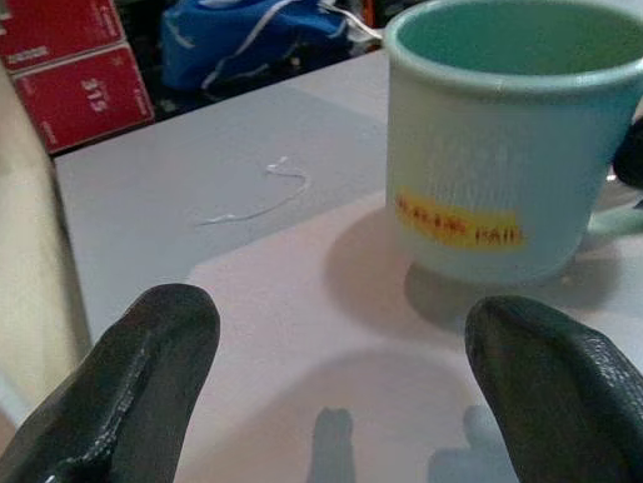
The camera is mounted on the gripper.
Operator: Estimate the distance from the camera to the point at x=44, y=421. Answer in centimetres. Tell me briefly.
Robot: About 5.9 centimeters from the camera.
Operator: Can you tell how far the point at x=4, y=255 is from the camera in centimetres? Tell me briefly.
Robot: About 24.5 centimeters.
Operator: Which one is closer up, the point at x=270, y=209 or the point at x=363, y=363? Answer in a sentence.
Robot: Pretty sure it's the point at x=363, y=363.
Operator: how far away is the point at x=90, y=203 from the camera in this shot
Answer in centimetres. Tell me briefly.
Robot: Around 46.5 centimeters.
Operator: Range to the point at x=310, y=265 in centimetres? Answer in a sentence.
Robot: I'd estimate 32.0 centimeters.
